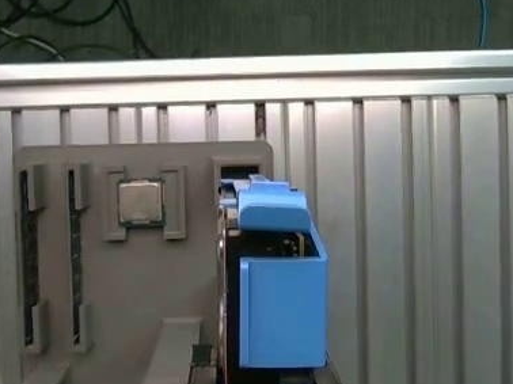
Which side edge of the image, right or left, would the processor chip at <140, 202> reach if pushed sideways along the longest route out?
Right.
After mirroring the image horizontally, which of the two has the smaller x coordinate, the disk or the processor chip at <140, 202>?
The disk.
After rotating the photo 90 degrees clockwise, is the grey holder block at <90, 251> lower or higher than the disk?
Higher.
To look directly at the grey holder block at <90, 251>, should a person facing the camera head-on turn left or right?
Right.
